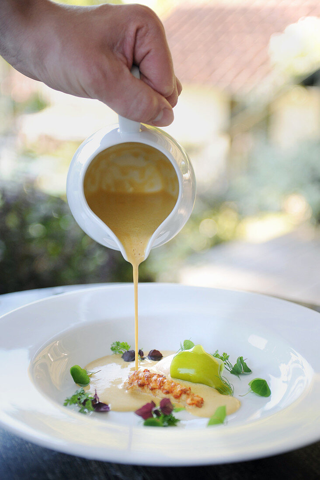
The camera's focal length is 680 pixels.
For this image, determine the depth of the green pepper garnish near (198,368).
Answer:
The camera sees the green pepper garnish near (198,368) at a depth of 19.2 in.
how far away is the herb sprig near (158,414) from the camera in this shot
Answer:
Seen from the camera, the herb sprig near (158,414) lies at a depth of 17.3 in.
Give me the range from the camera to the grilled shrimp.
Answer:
The grilled shrimp is at a depth of 18.8 in.
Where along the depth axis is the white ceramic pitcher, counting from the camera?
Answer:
From the viewpoint of this photo, the white ceramic pitcher is 18.6 in away.
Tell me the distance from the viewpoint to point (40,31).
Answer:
Measured from the camera, point (40,31) is 18.1 in away.
